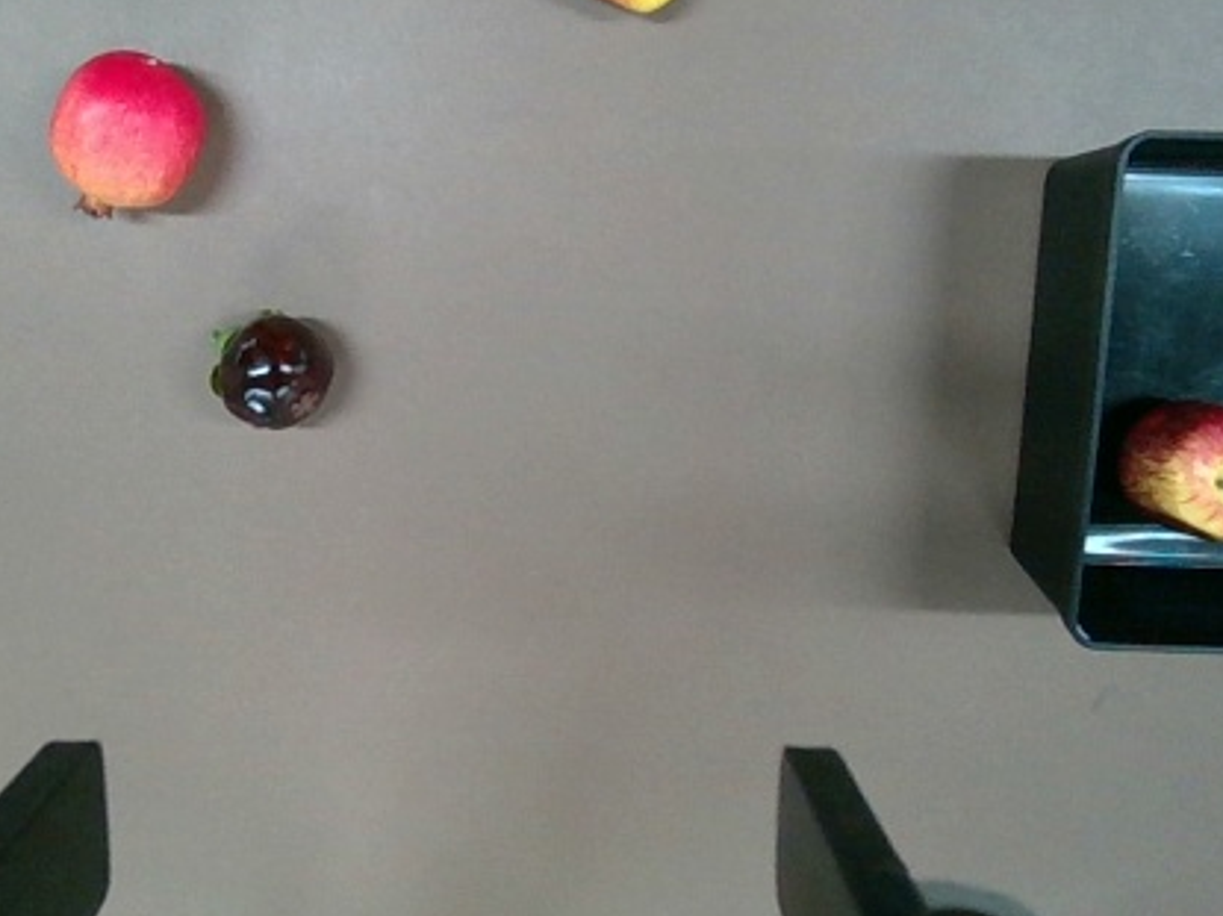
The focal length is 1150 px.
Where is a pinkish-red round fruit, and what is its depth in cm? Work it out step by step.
Location: (128, 119)
Opposite edges: (91, 59), (162, 201)
Span in pixels = √((162 - 91)² + (201 - 59)²) = 159 px
Actual span ≈ 7.6 cm
Distance from the camera = focal length × actual span / span in pixels = 1150 × 7.6 / 159 = 55.0 cm
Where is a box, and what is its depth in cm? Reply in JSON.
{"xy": [1206, 272], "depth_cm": 60.6}
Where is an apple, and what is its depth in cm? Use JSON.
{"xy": [1200, 463], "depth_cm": 55.9}
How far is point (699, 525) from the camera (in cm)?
64.4
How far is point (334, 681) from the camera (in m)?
0.671
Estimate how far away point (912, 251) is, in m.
0.614
